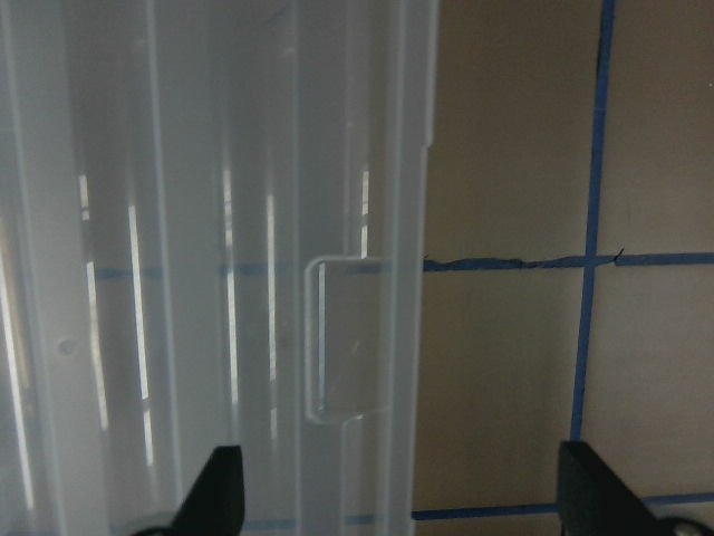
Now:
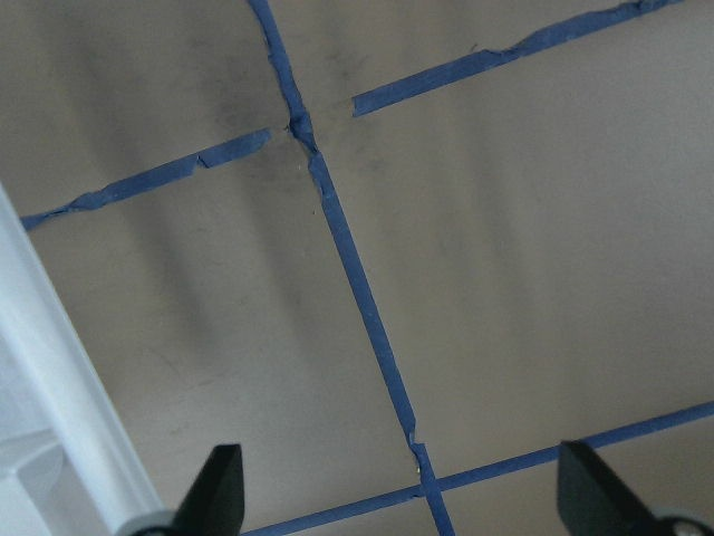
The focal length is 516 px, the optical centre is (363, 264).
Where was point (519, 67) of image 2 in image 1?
[447, 275]
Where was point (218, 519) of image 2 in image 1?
on the gripper
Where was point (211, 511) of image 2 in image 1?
on the gripper
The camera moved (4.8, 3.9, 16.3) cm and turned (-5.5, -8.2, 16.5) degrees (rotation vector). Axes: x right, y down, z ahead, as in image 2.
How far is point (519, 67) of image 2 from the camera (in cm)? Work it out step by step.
Match in image 1: (447, 275)
Lens distortion: small
Corrected for the turn = (447, 275) rotated by (5.5, 8.2, -16.5) degrees = (517, 189)
Disparity in y = 189 - 67 = 122 px
Pixels from centre = 189 - 264 = -75 px
Depth = (focal length × move down - pixels from centre × move ahead) / disparity = (516 × 3.9 - (-75) × 16.3) / 122 = (2012.4 - (-1222.5)) / 122 = 3234.9 / 122 = 26.5 cm
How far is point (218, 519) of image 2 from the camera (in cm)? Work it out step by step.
Match in image 1: it moves with the camera, so can't triangulate
Depth by eye ≈ 12.1 cm
